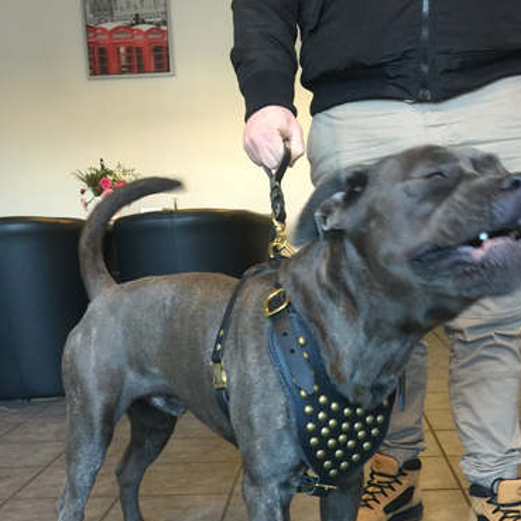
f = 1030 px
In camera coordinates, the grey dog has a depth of 137cm.
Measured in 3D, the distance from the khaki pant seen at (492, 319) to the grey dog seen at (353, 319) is 49cm.
